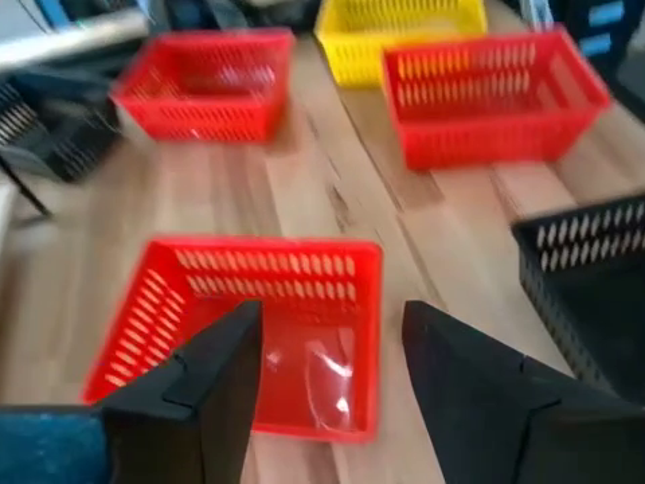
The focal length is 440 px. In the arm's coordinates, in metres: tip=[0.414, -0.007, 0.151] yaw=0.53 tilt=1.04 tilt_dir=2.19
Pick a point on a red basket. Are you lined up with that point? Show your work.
Red basket: pixel (496, 98)
Where the gripper would land, going straight down: (369, 471)
Offset right in the picture ~ 0.150 m
Offset up in the picture ~ 0.307 m
Picture right, in the arm's axes = (cos(yaw), sin(yaw)) = (cos(0.53), sin(0.53)) = (0.863, 0.506)
Picture up, in the arm's axes = (-sin(yaw), cos(yaw)) = (-0.506, 0.863)
Move = offset right * picture right + offset up * picture up = 0.150 * (0.863, 0.506) + 0.307 * (-0.506, 0.863) = (-0.026, 0.341) m
New position = tip + move = (0.414, -0.007) + (-0.026, 0.341) = (0.388, 0.334) m
Distance to move = sqrt((-0.026)**2 + 0.341**2) = 0.342 m
Lined up (within 0.02 m)? 0.342 >= 0.02, so no
